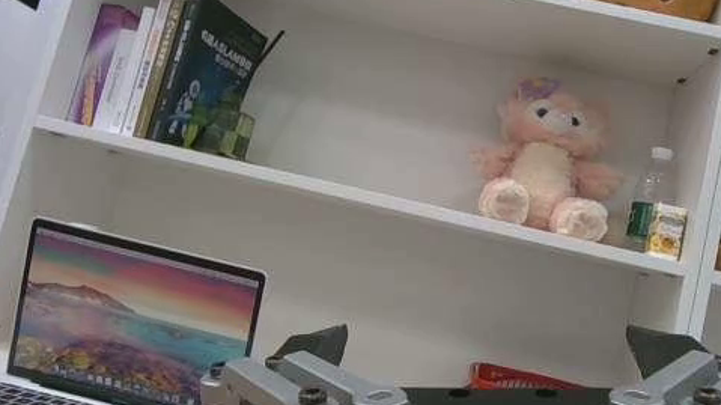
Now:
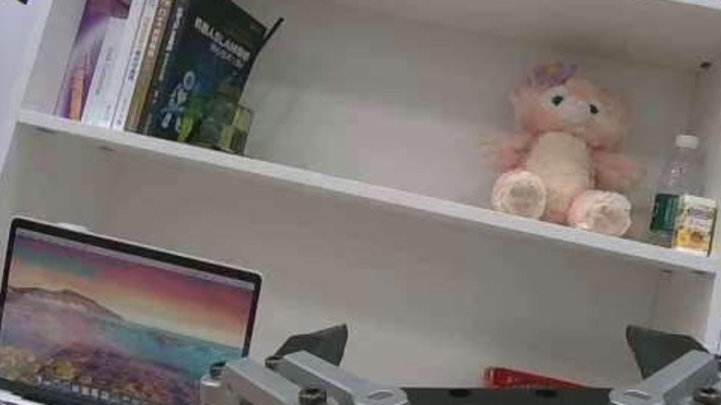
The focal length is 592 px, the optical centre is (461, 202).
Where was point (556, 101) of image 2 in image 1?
[540, 113]
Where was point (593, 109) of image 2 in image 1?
[575, 121]
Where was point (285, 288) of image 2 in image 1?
[289, 286]
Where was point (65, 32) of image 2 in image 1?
[78, 42]
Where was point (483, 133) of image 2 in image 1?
[472, 141]
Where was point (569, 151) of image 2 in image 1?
[552, 160]
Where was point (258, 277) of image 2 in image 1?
[262, 276]
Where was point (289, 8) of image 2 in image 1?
[290, 20]
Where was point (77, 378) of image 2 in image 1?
[91, 368]
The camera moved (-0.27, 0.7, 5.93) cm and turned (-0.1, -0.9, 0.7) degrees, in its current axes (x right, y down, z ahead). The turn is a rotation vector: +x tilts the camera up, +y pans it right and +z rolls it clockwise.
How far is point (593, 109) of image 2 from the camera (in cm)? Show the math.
Same point in image 1: (575, 121)
Lens distortion: small
Corrected for the turn = (575, 121) rotated by (0.1, 0.9, -0.7) degrees = (584, 118)
Shift in x = 584 - 593 = -9 px, too small to triangulate
Depth ≈ 89.9 cm
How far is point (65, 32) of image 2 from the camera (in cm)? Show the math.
Same point in image 1: (78, 42)
Lens distortion: small
Corrected for the turn = (78, 42) rotated by (0.1, 0.9, -0.7) degrees = (89, 47)
Shift in x = 89 - 65 = 24 px
Pixels from centre = 89 - 461 = -372 px
Depth = (focal length × move right - pixels from centre × move ahead) / shift = (592 × (-0.27) - (-372) × 5.93) / 24 = (-159.84 - (-2205.96)) / 24 = 2046.12 / 24 = 85.3 cm
